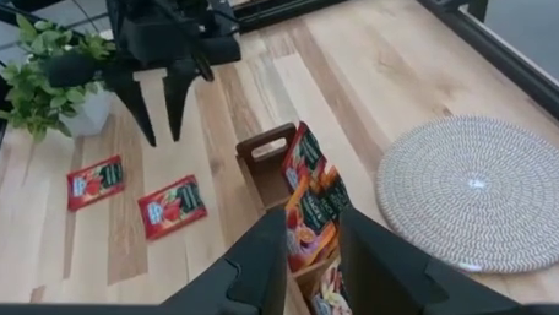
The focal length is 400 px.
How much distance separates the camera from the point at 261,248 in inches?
3.16

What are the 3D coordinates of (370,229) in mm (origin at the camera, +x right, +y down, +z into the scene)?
(21, 16, 91)

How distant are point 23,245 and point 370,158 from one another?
1.415ft

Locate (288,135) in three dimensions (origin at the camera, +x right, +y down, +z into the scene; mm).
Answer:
(10, -24, 438)

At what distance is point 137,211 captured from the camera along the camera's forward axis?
48.2 centimetres

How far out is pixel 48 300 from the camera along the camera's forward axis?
0.42 metres

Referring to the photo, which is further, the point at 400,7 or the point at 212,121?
the point at 400,7

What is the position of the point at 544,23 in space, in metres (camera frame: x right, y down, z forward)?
(1.263, -0.637, 1.890)

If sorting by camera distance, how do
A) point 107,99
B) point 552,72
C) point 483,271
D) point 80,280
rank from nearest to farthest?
point 483,271, point 80,280, point 107,99, point 552,72

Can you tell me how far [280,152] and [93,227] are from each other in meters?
0.24

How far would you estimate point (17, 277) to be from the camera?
1.475 feet

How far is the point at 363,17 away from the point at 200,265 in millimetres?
480

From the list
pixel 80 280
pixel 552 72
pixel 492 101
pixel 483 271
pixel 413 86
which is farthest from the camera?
pixel 552 72

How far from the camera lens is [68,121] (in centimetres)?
53.8

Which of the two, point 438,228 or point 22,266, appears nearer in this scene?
point 438,228

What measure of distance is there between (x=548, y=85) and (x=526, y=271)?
0.802 feet

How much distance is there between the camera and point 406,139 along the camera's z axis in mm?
472

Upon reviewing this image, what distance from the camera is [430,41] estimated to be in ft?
1.94

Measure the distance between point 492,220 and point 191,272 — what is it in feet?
0.99

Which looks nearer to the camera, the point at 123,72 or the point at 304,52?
the point at 123,72

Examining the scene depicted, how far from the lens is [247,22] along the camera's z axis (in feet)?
2.29

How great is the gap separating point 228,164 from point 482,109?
0.32 metres

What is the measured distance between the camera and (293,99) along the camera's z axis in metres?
0.56
